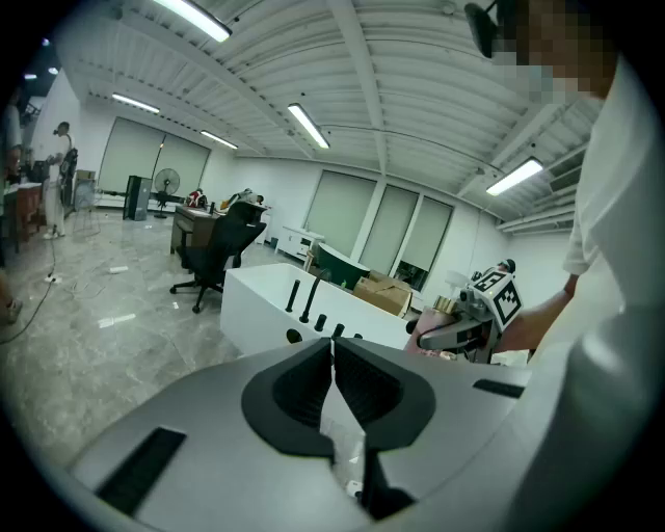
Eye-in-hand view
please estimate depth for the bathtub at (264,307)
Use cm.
88.3 cm
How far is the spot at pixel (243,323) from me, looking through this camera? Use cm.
98.5 cm
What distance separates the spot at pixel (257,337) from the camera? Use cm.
94.6 cm
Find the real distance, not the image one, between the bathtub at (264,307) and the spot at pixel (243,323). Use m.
0.290 m
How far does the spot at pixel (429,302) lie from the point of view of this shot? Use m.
3.214 m
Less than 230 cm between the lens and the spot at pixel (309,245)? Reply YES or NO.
NO
